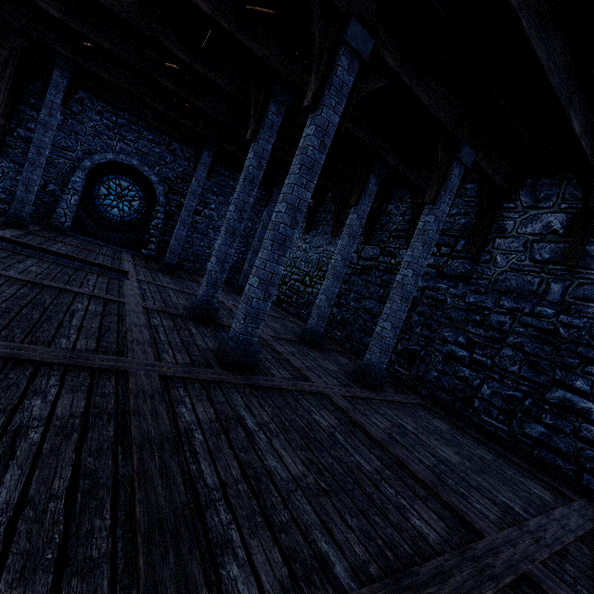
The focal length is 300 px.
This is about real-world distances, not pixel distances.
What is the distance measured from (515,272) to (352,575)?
7317 mm

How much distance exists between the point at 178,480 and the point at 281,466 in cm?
98

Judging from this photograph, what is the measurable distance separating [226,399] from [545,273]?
7119mm

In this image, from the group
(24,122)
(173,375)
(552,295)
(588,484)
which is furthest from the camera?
(24,122)

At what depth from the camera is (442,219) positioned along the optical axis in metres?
6.34

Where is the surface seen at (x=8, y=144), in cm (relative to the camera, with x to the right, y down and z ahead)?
(-1047, -555, 1079)

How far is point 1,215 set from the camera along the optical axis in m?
10.7

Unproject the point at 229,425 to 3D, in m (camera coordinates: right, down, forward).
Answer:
(-0.70, 1.34, 3.10)

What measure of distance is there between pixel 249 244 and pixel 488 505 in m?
14.7

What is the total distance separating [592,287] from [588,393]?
6.85 ft

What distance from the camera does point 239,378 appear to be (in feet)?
14.1

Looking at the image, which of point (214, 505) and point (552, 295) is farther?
point (552, 295)

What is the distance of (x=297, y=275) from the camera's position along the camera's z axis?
14.8m

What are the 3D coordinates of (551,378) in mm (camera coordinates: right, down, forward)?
(4852, 1547, 5656)

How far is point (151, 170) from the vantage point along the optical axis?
13156mm

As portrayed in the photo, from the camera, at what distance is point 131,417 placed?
262 centimetres

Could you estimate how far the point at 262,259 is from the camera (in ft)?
15.3

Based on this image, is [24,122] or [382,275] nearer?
[382,275]

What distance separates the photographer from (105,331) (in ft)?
13.9

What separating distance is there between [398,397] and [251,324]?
3788 millimetres

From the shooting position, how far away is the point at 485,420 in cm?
618

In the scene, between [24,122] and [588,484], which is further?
[24,122]

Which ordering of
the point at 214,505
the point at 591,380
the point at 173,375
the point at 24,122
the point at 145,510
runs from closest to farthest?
the point at 145,510 < the point at 214,505 < the point at 173,375 < the point at 591,380 < the point at 24,122
